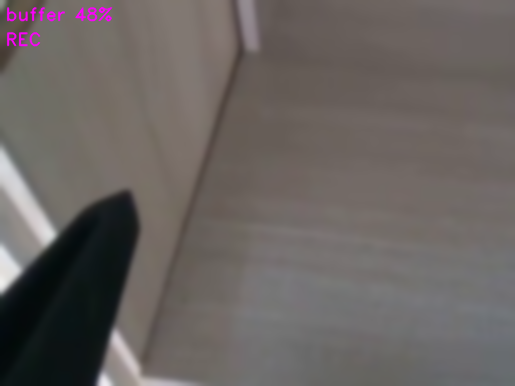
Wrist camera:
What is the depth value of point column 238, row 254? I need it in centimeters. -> 48.0
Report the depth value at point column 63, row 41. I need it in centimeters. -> 29.4
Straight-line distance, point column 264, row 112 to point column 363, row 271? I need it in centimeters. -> 17.7
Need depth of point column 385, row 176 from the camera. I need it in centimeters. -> 51.5
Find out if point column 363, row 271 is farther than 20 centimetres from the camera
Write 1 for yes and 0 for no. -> 1
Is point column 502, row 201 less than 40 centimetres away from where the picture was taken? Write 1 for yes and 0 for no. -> 0
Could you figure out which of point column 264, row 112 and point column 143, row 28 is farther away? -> point column 264, row 112
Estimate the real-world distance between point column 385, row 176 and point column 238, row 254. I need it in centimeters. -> 13.4
